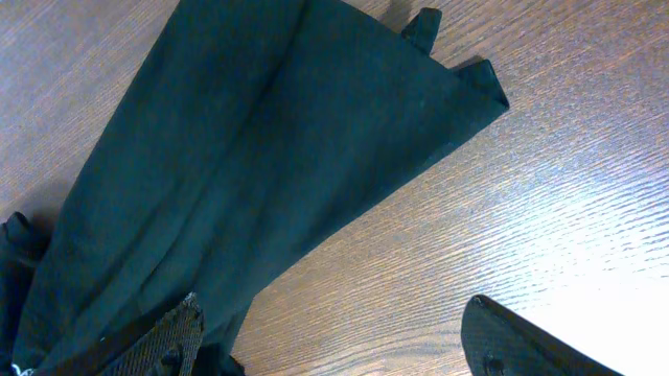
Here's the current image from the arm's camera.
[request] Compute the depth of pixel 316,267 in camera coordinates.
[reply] 26.0 cm.
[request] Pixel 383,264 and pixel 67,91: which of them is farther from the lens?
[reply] Pixel 67,91.
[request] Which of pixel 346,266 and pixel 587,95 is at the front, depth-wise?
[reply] Pixel 587,95.
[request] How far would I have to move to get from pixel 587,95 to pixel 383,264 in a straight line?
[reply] 16.7 cm.
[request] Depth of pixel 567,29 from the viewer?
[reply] 19.8 cm.
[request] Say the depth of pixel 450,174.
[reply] 22.7 cm.
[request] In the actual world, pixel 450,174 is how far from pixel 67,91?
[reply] 32.3 cm.
